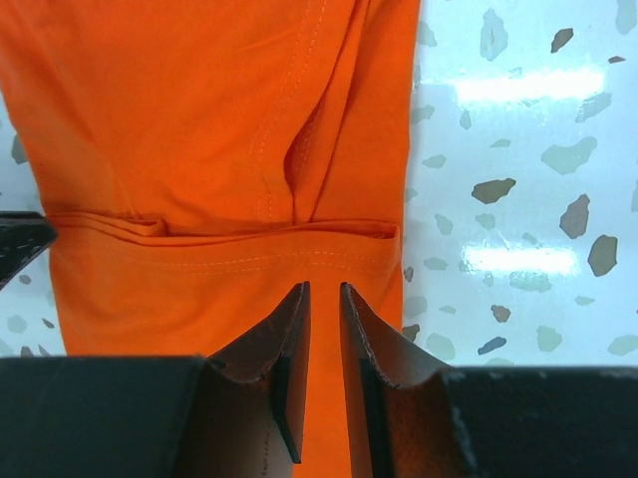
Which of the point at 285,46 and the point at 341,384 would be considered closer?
the point at 285,46

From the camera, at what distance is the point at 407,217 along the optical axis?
19.9cm

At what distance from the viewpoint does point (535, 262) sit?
0.192 metres

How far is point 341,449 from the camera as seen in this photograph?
0.757ft

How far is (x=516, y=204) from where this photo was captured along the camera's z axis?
18.6 cm

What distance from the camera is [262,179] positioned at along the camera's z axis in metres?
0.192

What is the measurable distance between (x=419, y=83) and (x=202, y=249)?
0.445 feet

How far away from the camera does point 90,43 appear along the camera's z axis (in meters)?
0.191

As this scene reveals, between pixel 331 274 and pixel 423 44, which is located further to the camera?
pixel 331 274

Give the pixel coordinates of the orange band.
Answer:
(219,269)

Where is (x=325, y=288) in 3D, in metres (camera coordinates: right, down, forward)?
(-0.001, 0.022, 0.205)

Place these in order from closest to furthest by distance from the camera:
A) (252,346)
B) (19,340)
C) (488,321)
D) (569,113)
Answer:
(252,346) < (569,113) < (488,321) < (19,340)

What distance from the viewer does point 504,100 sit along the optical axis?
0.568 ft

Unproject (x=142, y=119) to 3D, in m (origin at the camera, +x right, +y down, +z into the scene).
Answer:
(-0.094, -0.065, 0.199)

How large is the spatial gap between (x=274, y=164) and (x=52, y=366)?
0.156m

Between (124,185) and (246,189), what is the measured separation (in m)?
0.071

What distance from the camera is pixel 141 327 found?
236 millimetres

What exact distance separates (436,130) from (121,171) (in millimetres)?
165
